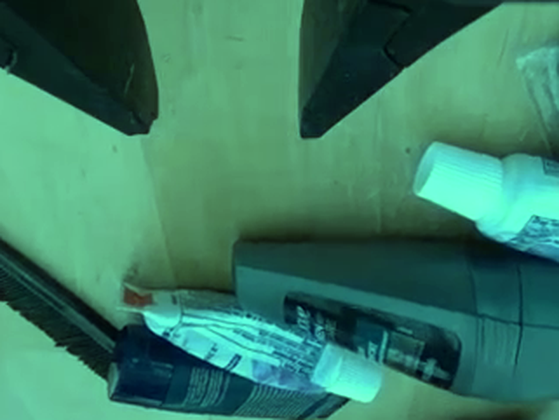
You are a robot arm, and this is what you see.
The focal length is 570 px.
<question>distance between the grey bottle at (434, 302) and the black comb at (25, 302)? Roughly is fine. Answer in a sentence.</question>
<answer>The distance from the grey bottle at (434, 302) to the black comb at (25, 302) is 150 millimeters.</answer>
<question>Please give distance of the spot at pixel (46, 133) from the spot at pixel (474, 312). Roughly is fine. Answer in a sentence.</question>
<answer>The segment joining the spot at pixel (46, 133) and the spot at pixel (474, 312) has a length of 129 millimeters.</answer>
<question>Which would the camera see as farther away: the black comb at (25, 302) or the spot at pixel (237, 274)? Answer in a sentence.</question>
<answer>Between the spot at pixel (237, 274) and the black comb at (25, 302), the one that lies farther from the camera is the black comb at (25, 302).</answer>
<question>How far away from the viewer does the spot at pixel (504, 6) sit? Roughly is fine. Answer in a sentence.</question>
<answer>The scene depth at the spot at pixel (504, 6) is 127 millimeters.</answer>
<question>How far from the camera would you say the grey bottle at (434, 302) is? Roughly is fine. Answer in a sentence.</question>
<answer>Along the camera's viewing axis, the grey bottle at (434, 302) is 150 millimeters out.</answer>
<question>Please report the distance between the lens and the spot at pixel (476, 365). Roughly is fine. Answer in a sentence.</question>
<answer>In this image, the depth of the spot at pixel (476, 365) is roughly 152 millimeters.</answer>
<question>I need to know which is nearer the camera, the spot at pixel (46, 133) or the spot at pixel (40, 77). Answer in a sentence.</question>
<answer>Of the spot at pixel (40, 77) and the spot at pixel (46, 133), the one nearer the lens is the spot at pixel (40, 77).</answer>
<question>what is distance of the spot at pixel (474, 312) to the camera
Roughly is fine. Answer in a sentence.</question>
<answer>The camera is separated from the spot at pixel (474, 312) by 149 millimeters.</answer>
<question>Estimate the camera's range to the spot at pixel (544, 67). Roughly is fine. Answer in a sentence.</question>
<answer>The z-distance from the camera to the spot at pixel (544, 67) is 136 millimeters.</answer>
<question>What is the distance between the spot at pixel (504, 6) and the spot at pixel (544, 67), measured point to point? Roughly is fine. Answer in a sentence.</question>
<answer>The distance of the spot at pixel (504, 6) from the spot at pixel (544, 67) is about 20 millimeters.</answer>
